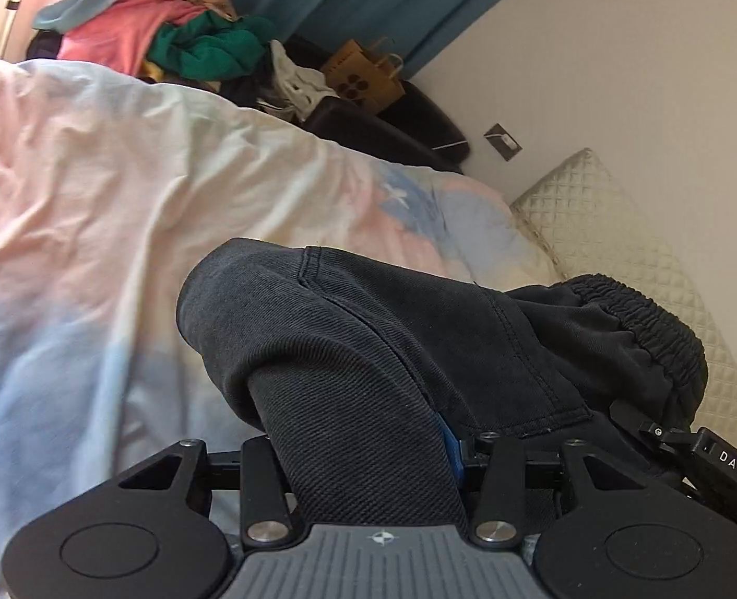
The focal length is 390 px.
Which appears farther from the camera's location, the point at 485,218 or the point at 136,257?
the point at 485,218

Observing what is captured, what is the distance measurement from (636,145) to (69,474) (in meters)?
1.592

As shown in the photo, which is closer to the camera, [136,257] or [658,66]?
[136,257]

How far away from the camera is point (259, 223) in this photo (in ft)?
1.589

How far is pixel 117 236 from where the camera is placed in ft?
1.024

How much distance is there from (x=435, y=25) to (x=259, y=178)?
1.630 metres

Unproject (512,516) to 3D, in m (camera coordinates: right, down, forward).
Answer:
(0.027, 0.040, 0.061)

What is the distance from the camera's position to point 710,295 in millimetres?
887

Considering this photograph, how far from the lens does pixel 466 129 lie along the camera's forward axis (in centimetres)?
157.9

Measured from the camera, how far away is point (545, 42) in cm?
130.4

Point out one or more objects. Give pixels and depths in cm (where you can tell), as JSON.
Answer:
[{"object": "gathered elastic waistband", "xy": [646, 327]}, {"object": "brown paper bag", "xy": [364, 76], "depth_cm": 141.1}, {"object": "black trousers", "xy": [406, 348]}, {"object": "quilted headboard", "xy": [641, 243], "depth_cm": 100.8}]

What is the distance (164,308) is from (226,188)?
0.210 meters

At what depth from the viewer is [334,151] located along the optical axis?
2.412 feet

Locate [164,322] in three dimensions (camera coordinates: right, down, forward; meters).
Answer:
(-0.179, 0.018, 0.310)

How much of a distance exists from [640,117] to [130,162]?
1.512 m

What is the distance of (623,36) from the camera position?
41.48 inches

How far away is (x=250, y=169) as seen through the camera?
20.41 inches

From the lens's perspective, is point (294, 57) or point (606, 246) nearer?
point (606, 246)
